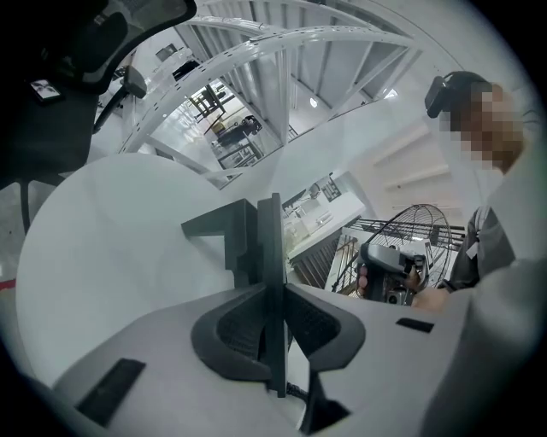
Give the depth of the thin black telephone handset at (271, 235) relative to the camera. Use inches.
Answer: Roughly 4.3 in from the viewpoint.
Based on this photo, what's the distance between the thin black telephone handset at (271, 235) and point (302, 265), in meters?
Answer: 2.952 m
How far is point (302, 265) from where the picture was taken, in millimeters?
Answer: Roughly 2784 mm.
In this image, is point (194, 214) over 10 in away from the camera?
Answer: no
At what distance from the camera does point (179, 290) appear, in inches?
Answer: Roughly 3.9 in from the viewpoint.
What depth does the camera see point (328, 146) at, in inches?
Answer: Close to 22.6 in.
